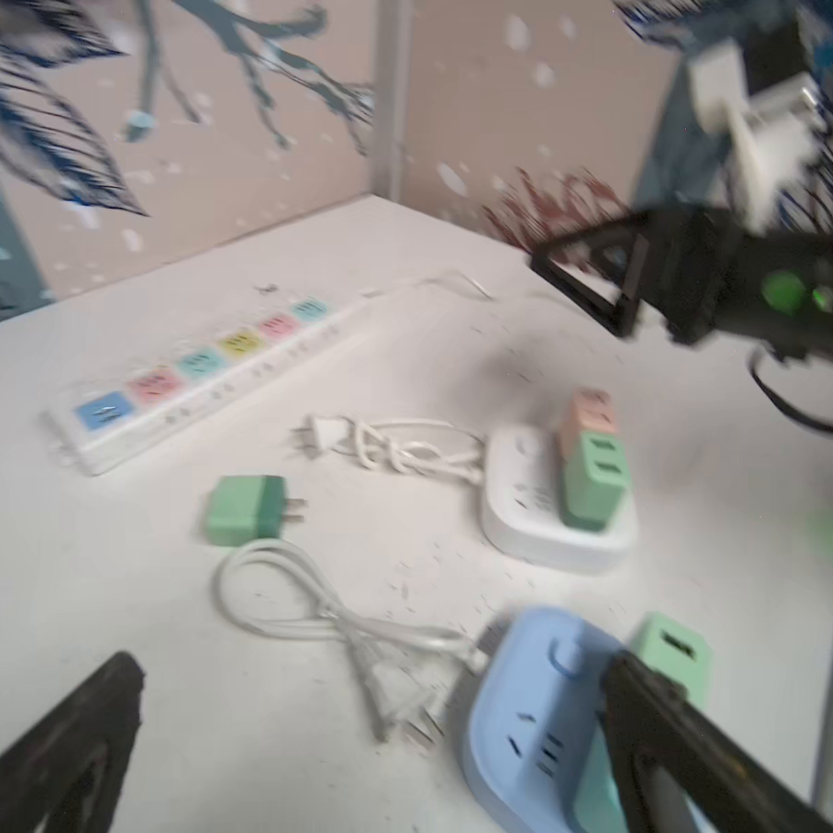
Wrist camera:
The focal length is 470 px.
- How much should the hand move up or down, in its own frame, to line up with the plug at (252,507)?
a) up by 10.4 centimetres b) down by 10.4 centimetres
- b)
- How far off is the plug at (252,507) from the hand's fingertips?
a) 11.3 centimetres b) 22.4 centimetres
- b)
